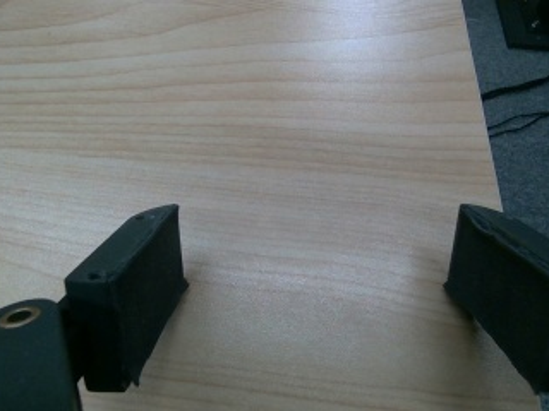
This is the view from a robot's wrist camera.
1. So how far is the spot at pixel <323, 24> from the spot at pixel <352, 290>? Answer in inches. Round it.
5 in
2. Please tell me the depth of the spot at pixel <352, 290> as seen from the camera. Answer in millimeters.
103 mm
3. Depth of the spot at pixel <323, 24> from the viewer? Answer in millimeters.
159 mm
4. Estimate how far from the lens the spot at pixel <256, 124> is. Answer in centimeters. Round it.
13 cm
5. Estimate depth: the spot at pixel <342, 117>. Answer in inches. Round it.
5 in
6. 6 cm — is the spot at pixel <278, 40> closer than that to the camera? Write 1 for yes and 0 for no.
0
